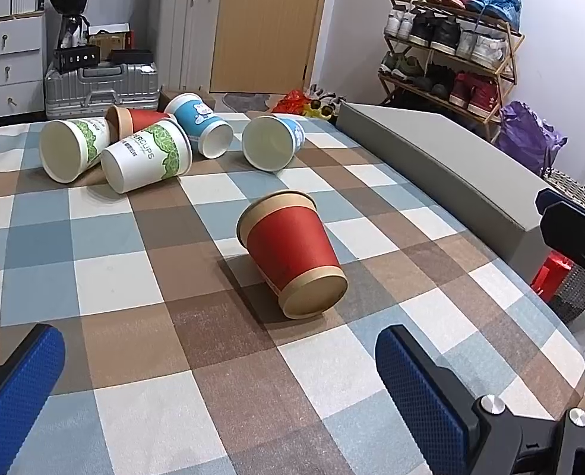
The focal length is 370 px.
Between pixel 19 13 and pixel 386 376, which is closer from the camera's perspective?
pixel 386 376

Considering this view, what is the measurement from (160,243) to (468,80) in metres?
1.451

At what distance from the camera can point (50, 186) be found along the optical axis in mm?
332

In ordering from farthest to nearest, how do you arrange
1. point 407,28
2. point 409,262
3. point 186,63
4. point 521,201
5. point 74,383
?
point 186,63, point 407,28, point 521,201, point 409,262, point 74,383

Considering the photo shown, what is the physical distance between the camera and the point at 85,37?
1.195 meters

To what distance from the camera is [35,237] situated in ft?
0.871

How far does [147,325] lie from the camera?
23.2cm

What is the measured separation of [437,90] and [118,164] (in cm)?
148.2

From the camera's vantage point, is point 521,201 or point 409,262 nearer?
point 409,262

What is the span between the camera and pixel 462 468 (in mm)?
62

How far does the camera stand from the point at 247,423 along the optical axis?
0.196m

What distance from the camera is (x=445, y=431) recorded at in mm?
72

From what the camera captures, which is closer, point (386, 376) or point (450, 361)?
point (386, 376)

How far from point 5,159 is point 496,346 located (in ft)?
1.948

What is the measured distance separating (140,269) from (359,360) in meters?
0.183

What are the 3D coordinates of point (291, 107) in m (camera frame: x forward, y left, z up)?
(1.980, -0.011, 0.727)

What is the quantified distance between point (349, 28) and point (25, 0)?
1.908m

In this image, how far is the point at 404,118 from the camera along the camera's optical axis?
0.678 m

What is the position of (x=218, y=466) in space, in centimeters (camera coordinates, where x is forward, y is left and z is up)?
(16.9, 3.4, -12.5)

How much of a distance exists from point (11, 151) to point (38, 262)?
24.8cm

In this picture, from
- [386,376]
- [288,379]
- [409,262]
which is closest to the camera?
[386,376]

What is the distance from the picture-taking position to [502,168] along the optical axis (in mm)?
595

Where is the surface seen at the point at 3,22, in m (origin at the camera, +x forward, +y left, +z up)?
(0.950, 1.138, 0.903)
